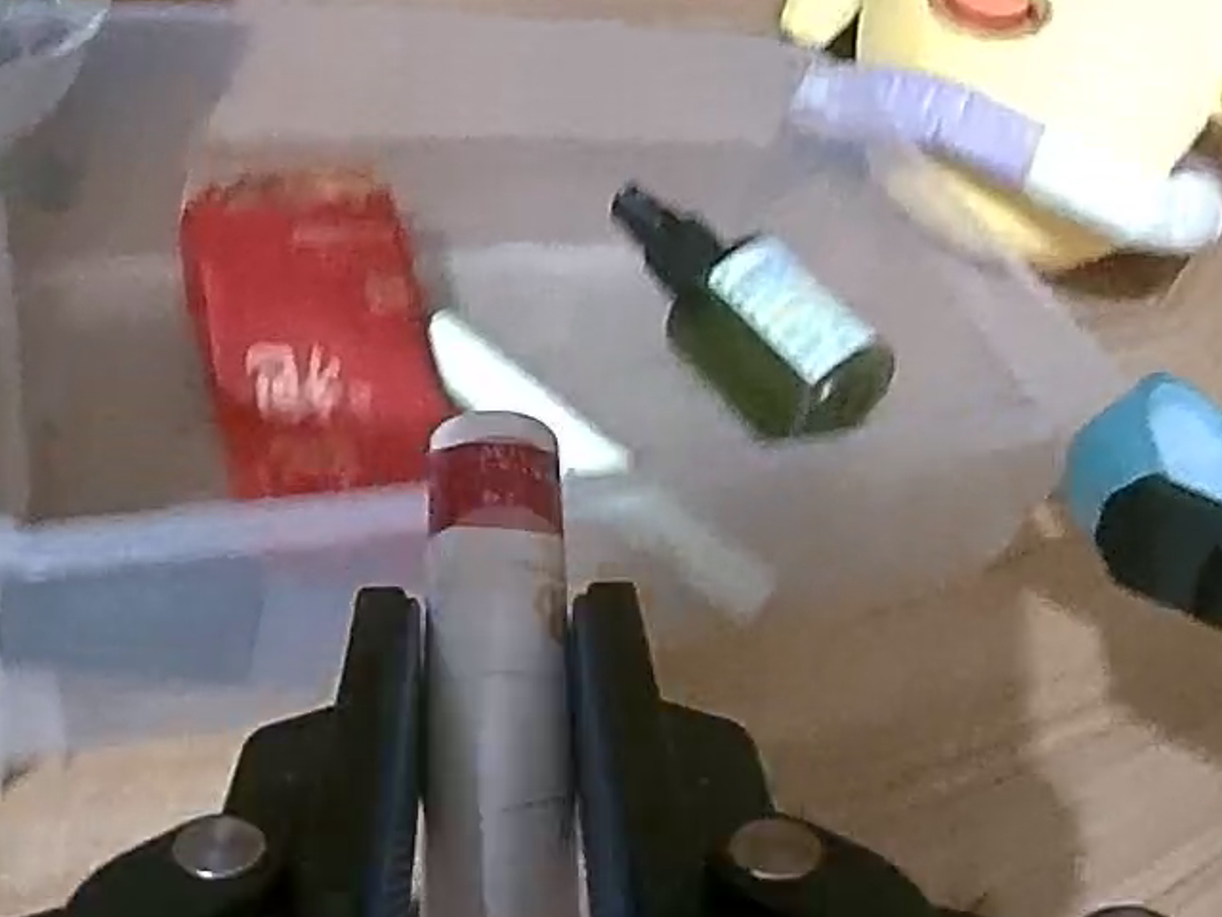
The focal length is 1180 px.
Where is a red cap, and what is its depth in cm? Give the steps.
Position in the image: (497, 482)
Opposite edges: (428, 473), (558, 473)
Size in the image = 558 − 428 = 130 px
Physical size ≈ 1.5 cm
Depth = focal length × physical size ÷ size in the image = 1180 × 1.5 ÷ 130 = 13.6 cm
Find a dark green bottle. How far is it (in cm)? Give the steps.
Position in the image: (762, 318)
Opposite edges: (685, 365), (792, 253)
Size in the image = √((792 − 685)² + (365 − 253)²) = 155 px
Physical size ≈ 4.2 cm
Depth = focal length × physical size ÷ size in the image = 1180 × 4.2 ÷ 155 = 32.0 cm
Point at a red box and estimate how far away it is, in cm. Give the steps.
Position in the image: (304, 337)
Opposite edges: (202, 359), (427, 307)
Size in the image = √((427 − 202)² + (359 − 307)²) = 231 px
Physical size ≈ 5.7 cm
Depth = focal length × physical size ÷ size in the image = 1180 × 5.7 ÷ 231 = 29.1 cm
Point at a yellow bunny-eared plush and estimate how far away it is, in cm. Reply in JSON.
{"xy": [1058, 12], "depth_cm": 35.1}
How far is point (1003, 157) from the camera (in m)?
0.35
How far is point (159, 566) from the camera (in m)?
0.16
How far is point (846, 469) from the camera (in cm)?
21.5
